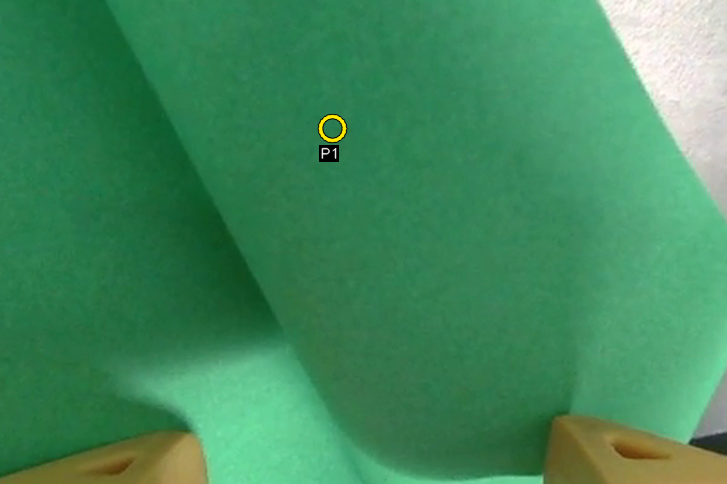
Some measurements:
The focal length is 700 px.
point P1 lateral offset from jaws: 0.004 meters to the left.
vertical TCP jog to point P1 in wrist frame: 0.046 meters up.
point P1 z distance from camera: 0.074 meters.
